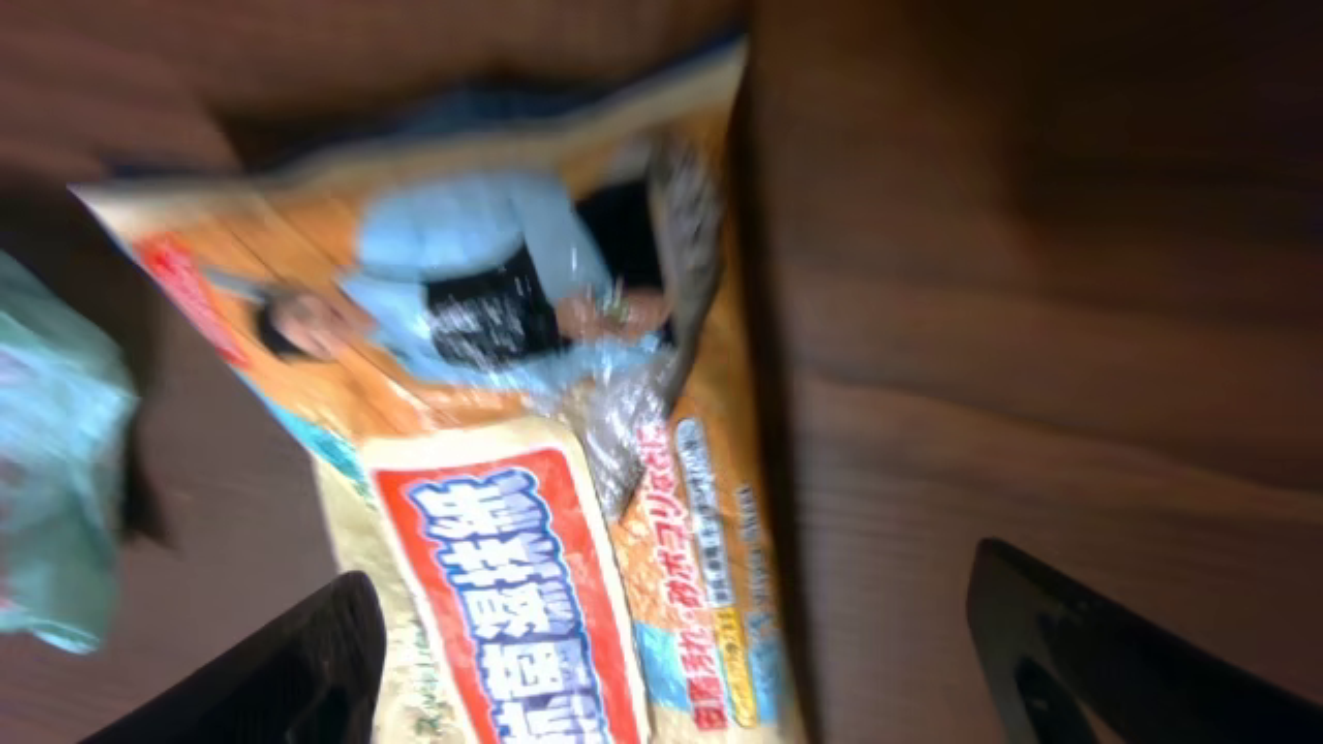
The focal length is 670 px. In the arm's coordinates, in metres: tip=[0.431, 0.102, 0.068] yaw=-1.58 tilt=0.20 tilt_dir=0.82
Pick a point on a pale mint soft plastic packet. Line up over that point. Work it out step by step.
Pale mint soft plastic packet: pixel (67, 385)
Where the gripper would land: (687, 476)
Gap right in the image: about -0.157 m
Gap up in the image: about 0.009 m
Image right, in the arm's axes = (cos(yaw), sin(yaw)) = (cos(-1.58), sin(-1.58)) = (-0.009, -1.000)
Image up, in the arm's axes = (-sin(yaw), cos(yaw)) = (1.000, -0.009)
Move = gap right * image right + gap up * image up = -0.157 * (-0.009, -1.000) + 0.009 * (1.000, -0.009) = (0.010, 0.157) m
Target = tip + move = (0.431, 0.102) + (0.010, 0.157) = (0.441, 0.259) m
Length of the move = sqrt(0.010^2 + 0.157^2) = 0.157 m
Lined up before the move (within 0.02 m)? 0.157 >= 0.02, so no
